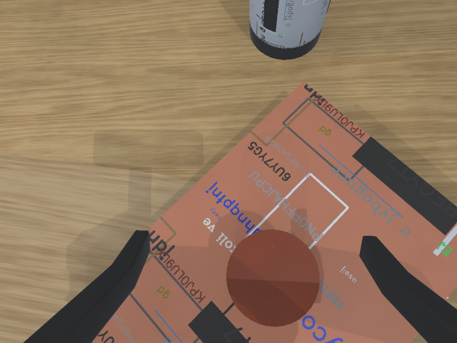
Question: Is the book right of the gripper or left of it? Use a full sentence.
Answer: The lateral correction needed for the book is to the right.

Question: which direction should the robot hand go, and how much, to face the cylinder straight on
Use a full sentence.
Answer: Aiming the tool tip at the cylinder without moving forward requires 0.009 meters to the right and 0.019 meters down.

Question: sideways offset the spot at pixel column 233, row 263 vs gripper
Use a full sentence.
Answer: The left/right gap between the gripper fingers and the spot at pixel column 233, row 263 measures 0.008 meters to the left.

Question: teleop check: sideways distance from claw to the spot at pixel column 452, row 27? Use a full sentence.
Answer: The lateral offset of the spot at pixel column 452, row 27 from the gripper fingertips is 0.164 meters to the right.

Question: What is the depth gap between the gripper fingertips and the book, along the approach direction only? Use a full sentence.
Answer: The fingertips would come level with the book after a forward move of 0.068 meters.

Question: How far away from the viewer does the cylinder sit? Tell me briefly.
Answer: The cylinder appears at a camera distance of 0.145 meters.

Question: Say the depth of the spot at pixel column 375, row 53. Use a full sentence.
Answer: The distance between the lens and the spot at pixel column 375, row 53 is 0.265 meters.

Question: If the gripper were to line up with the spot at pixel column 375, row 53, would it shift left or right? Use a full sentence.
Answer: To bring the tool in line with the spot at pixel column 375, row 53, nudge it right.

